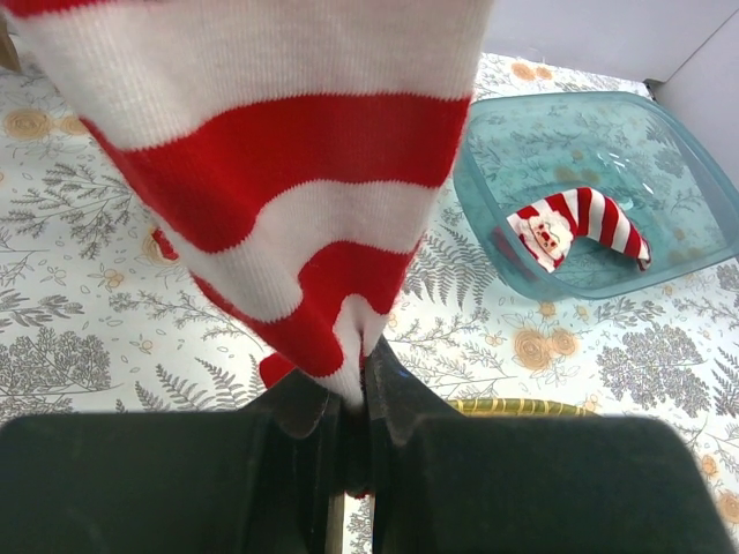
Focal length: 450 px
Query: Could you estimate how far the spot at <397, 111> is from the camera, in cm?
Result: 7.2 cm.
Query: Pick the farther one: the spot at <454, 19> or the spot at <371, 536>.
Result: The spot at <371, 536>.
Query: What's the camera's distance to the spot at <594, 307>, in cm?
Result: 50.7 cm.
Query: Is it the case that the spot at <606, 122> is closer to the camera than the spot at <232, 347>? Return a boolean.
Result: False
